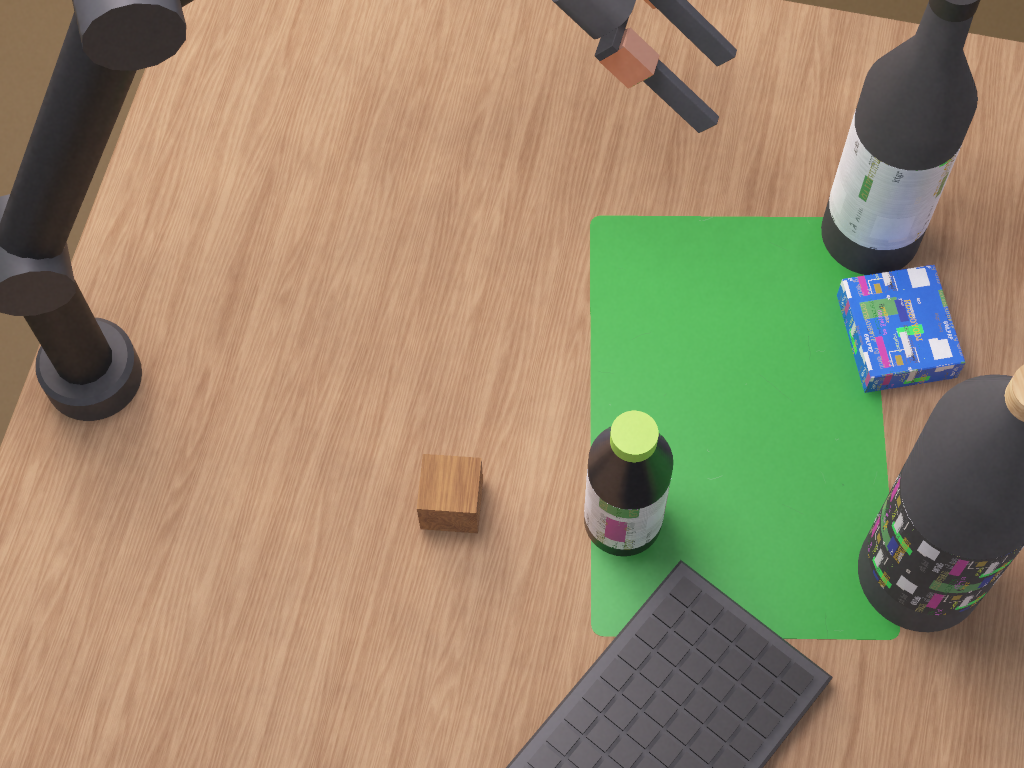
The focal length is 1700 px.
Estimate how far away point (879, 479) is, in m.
1.22
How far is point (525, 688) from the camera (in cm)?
115.8
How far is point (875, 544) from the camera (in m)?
1.13
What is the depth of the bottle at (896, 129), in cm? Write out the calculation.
Actual size ≈ 7.4 cm
Edge pixels: (854, 115), (959, 150)
Size in pixels = √((959 − 854)² + (150 − 115)²) = 111 px
Distance = focal length × actual size ÷ size in pixels = 1700 × 7.4 ÷ 111 = 113.3 cm
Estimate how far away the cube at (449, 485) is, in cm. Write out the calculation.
Actual size ≈ 5.3 cm
Edge pixels: (447, 530), (452, 456)
Size in pixels = √((452 − 447)² + (530 − 456)²) = 74 px
Distance = focal length × actual size ÷ size in pixels = 1700 × 5.3 ÷ 74 = 121.8 cm
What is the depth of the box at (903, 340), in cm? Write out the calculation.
Actual size ≈ 8.7 cm
Edge pixels: (885, 272), (916, 384)
Size in pixels = √((916 − 885)² + (384 − 272)²) = 116 px
Distance = focal length × actual size ÷ size in pixels = 1700 × 8.7 ÷ 116 = 127.5 cm
